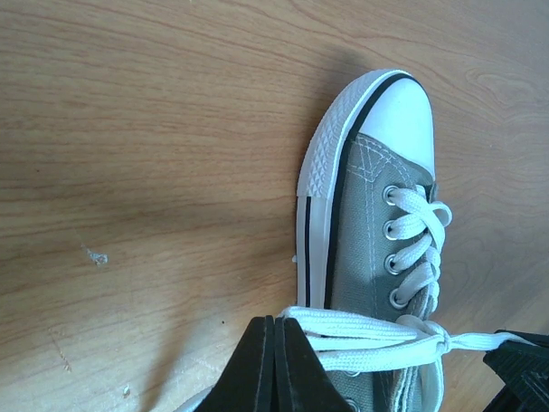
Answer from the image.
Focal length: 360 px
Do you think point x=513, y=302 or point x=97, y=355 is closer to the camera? point x=97, y=355
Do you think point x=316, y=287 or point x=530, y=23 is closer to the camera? point x=316, y=287
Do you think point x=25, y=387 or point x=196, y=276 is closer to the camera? point x=25, y=387
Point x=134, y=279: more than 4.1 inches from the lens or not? yes
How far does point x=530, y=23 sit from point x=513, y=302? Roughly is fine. around 14 inches
